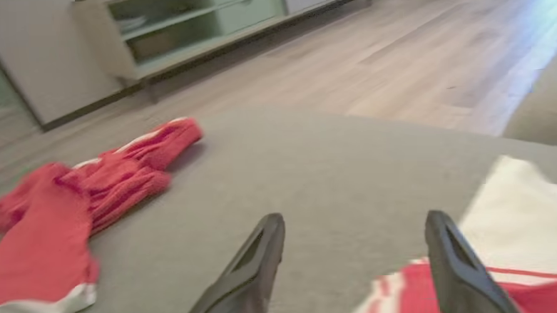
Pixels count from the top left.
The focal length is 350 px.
Prompt: Tell me the distance from the viewpoint to the point at x=510, y=20. Reply in plain English.
Response: It's roughly 5.8 ft from the lens.

Prompt: Estimate the camera's range to the point at x=306, y=48. Reply in plain English.
Response: 7.3 ft, roughly.

Prompt: Could you estimate how far the point at x=304, y=68 is from the camera? Reply in plain English.
Response: It's about 6.3 ft away.

